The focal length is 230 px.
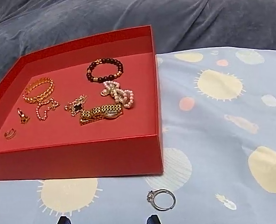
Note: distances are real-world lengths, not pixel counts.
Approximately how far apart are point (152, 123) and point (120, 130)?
1.40 inches

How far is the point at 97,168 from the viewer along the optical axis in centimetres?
19.5

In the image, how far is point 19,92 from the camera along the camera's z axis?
0.36 m

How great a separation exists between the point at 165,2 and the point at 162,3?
1.1cm

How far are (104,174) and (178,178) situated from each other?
67mm

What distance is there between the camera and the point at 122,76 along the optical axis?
332 mm

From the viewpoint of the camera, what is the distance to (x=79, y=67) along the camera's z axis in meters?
0.38

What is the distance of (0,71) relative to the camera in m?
0.82

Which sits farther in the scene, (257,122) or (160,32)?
(160,32)

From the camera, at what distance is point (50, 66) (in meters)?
0.39

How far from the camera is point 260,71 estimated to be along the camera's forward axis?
0.30 meters

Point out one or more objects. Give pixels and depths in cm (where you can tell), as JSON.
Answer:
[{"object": "silver ring", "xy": [161, 199]}, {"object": "red box", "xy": [69, 165], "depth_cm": 19.4}]

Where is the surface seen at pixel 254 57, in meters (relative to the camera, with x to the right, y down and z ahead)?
(0.190, -0.097, 0.335)

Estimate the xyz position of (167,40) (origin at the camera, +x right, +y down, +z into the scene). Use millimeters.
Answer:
(102, -243, 751)

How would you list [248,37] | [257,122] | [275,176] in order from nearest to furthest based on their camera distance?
[275,176], [257,122], [248,37]

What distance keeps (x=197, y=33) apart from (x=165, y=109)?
1.871ft

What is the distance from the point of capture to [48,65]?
0.39 metres

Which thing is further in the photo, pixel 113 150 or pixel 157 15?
pixel 157 15
